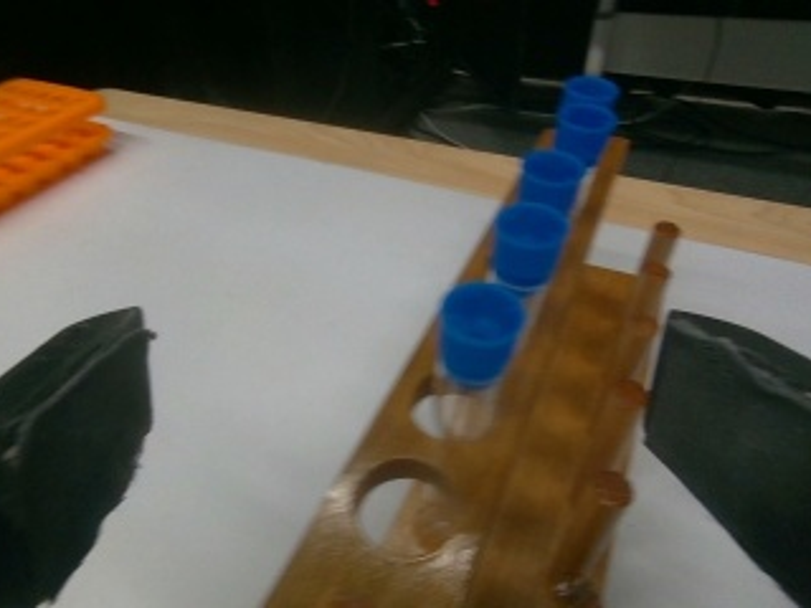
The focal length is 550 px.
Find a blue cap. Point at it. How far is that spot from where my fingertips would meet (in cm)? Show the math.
Where the fingertips would meet: pixel (384, 335), depth ~ 11.2 cm
Blue cap: pixel (482, 315), depth ~ 11.0 cm
Forward = object depth - fingertip depth = 11.0 - 11.2 = -0.2 cm
Right of the fingertips ~ 1.9 cm
Down from the fingertips ~ -0.4 cm
Distance = sqrt(forward**2 + right**2 + down**2) = sqrt((-0.2)**2 + 1.9**2 + (-0.4)**2) = 2.0 cm
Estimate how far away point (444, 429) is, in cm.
13.2
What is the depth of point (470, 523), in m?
0.115
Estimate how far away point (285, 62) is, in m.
1.540
